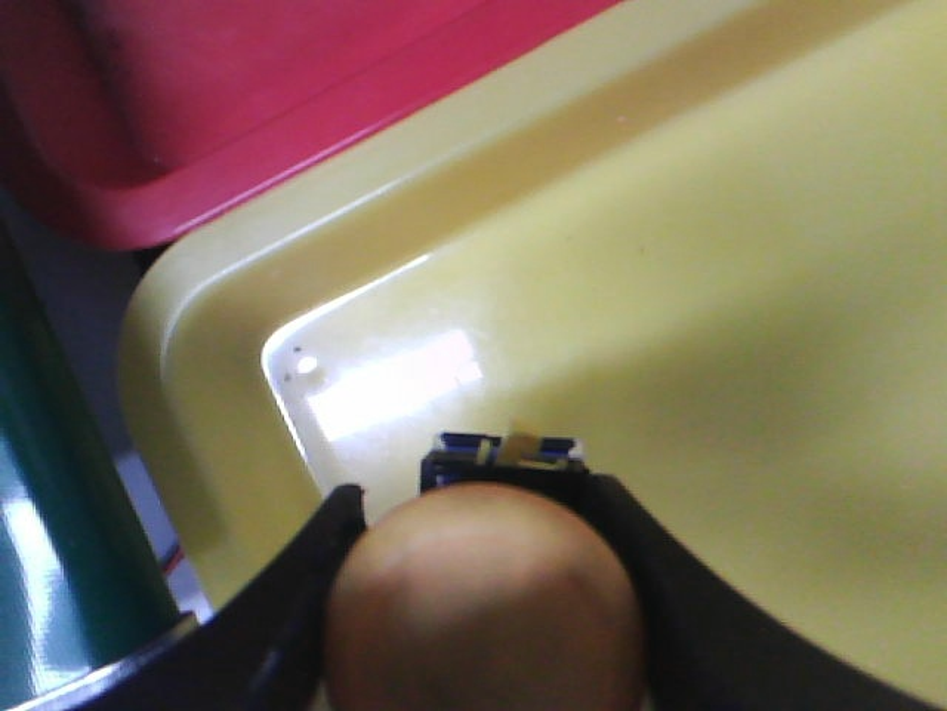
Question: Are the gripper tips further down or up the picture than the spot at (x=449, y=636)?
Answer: up

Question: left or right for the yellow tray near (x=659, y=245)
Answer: right

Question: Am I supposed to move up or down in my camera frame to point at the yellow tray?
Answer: up

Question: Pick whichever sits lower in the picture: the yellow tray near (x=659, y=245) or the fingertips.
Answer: the fingertips

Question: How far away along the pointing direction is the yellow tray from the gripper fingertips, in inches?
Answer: about 3.6 in

